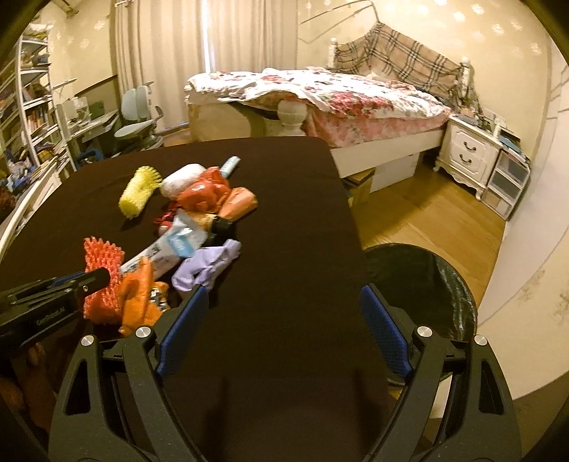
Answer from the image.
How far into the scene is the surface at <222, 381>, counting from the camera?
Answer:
~123 millimeters
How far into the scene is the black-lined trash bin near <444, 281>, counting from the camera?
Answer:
~323 millimeters
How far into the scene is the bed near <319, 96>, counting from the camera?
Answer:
~653 millimeters
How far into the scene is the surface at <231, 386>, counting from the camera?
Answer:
~120 millimeters
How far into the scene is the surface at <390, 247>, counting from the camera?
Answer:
~379 millimeters
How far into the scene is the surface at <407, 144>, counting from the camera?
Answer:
~1133 millimeters
